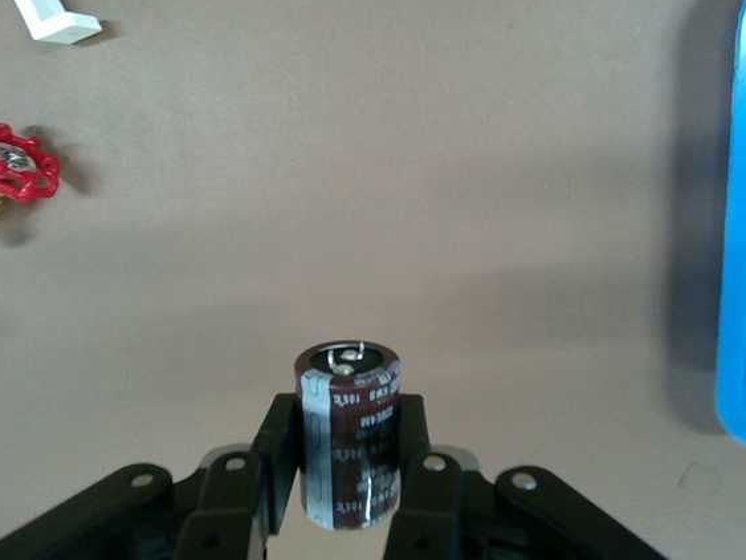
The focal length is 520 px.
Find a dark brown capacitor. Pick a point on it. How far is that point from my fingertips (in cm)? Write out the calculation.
Where the fingertips would meet: at (347, 441), depth: about 16.4 cm
Dark brown capacitor: at (350, 454), depth: about 13.8 cm
Ahead = object depth - fingertip depth = 13.8 - 16.4 = -2.6 cm
Right of the fingertips: about 0.3 cm
Down from the fingertips: about -0.6 cm
Total distance = sqrt(ahead^2 + right^2 + down^2) = sqrt((-2.6)^2 + 0.3^2 + (-0.6)^2) = 2.7 cm
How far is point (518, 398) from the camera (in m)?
0.322
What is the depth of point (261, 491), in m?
0.113
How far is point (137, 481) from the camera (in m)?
0.108
